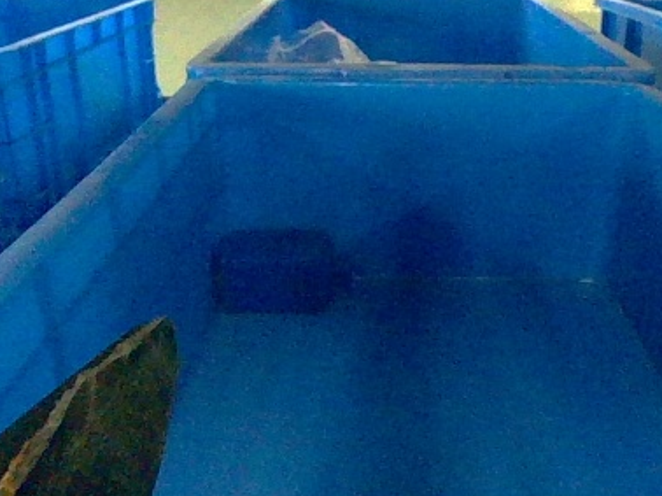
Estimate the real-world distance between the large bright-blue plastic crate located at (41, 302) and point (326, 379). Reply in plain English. Straight-line distance, the large bright-blue plastic crate located at (41, 302) to point (326, 379): 217 millimeters.
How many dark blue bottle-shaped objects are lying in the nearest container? One
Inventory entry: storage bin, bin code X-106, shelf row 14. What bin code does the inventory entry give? X-106
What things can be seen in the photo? Blue plastic bins, a dark blue bottle-shaped object, a crumpled clear or whitish item, and a dark pointed object with a tan edge
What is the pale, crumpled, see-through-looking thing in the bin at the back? Probably a piece of clear plastic, though it's too blurry to be sure
